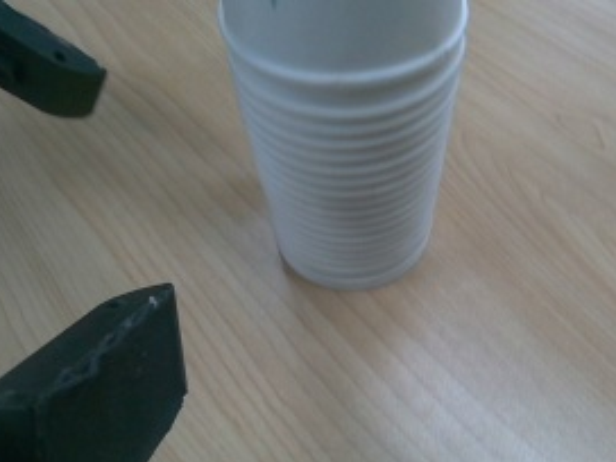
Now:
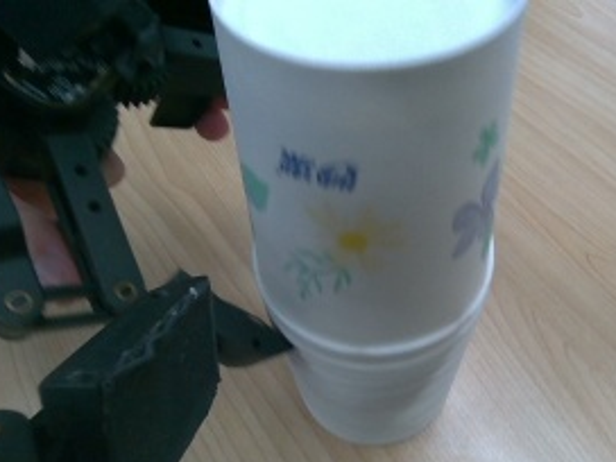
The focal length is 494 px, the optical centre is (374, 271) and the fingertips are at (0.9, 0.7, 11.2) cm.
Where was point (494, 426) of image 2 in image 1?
[478, 266]
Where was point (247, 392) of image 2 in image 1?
[218, 248]
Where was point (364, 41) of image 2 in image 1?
out of view
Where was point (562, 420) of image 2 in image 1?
[544, 256]
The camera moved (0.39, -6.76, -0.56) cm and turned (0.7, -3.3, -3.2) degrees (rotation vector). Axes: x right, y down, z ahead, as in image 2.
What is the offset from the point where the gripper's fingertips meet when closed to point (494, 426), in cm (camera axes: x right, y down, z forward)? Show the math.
In image 1: (478, 266)
Lens distortion: small
Without the rotation = (478, 266) rotated by (-0.7, 3.3, 3.2) degrees = (508, 279)
Shift in y = 279 - 426 = -147 px
Pixels from centre = 279 - 271 = 8 px
Depth = (focal length * move down - pixels from centre * move ahead) / shift = (494 * (-6.76) - 8 * (-0.56)) / (-147) = (-3339.44 - (-4.48)) / (-147) = -3334.96 / (-147) = 22.7 cm
Right of the camera = (x - centre x) * depth / focal length = (494 - 374) * 22.7 / 494 = 5.5 cm
Down from the camera = (y - centre y) * depth / focal length = (426 - 271) * 22.7 / 494 = 7.1 cm
Offset = (right, down, depth) - fingertips = (5.5, 7.1, 22.7) - (0.9, 0.7, 11.2) = (4.6, 6.4, 11.5) cm
Would the fingertips close on that exact spot? no
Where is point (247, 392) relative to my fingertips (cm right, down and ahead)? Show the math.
In image 1: (218, 248)
Lens distortion: small
Without the rotation = (218, 248) rotated by (-0.7, 3.3, 3.2) degrees = (250, 247)
Shift in y = 247 - 392 = -145 px
Pixels from centre = 247 - 271 = -24 px
Depth = (focal length * move down - pixels from centre * move ahead) / shift = (494 * (-6.76) - (-24) * (-0.56)) / (-145) = (-3339.44 - 13.44) / (-145) = -3352.88 / (-145) = 23.1 cm
Right of the camera = (x - centre x) * depth / focal length = (247 - 374) * 23.1 / 494 = -5.9 cm
Down from the camera = (y - centre y) * depth / focal length = (392 - 271) * 23.1 / 494 = 5.7 cm
Offset = (right, down, depth) - fingertips = (-5.9, 5.7, 23.1) - (0.9, 0.7, 11.2) = (-6.8, 5.0, 11.9) cm
Would the fingertips close on that exact spot? no
